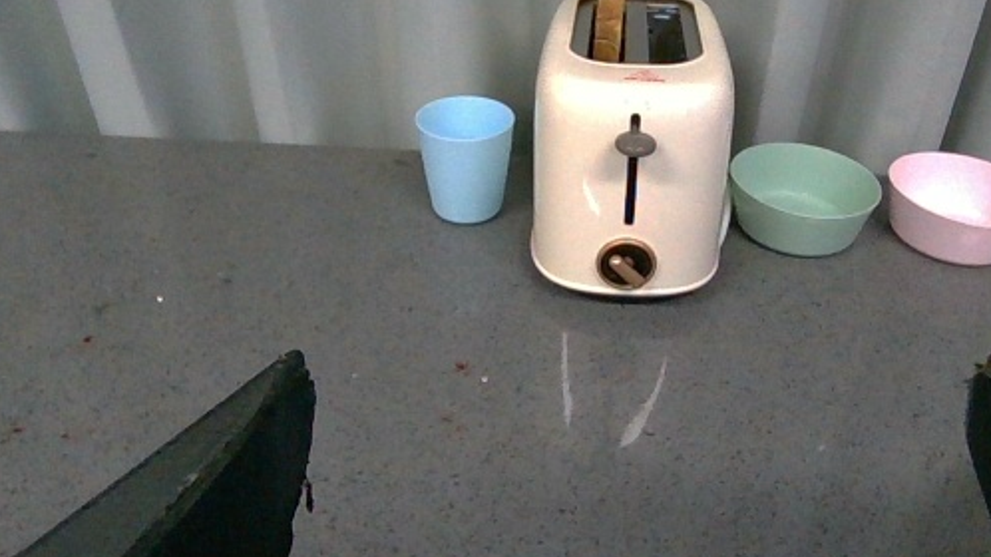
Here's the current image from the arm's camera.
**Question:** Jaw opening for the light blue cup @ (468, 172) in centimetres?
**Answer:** 6.6 cm.

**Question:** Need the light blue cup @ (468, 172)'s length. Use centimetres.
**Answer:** 10.6 cm.

